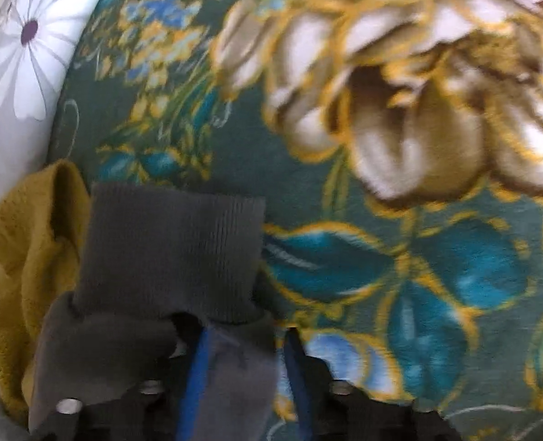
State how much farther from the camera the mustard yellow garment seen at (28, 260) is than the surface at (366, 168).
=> approx. 0.050 m
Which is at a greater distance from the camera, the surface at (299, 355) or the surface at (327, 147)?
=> the surface at (327, 147)
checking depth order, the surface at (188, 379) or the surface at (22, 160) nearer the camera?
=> the surface at (188, 379)
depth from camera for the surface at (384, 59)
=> approx. 0.104 m
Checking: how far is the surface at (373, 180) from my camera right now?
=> approx. 0.112 m
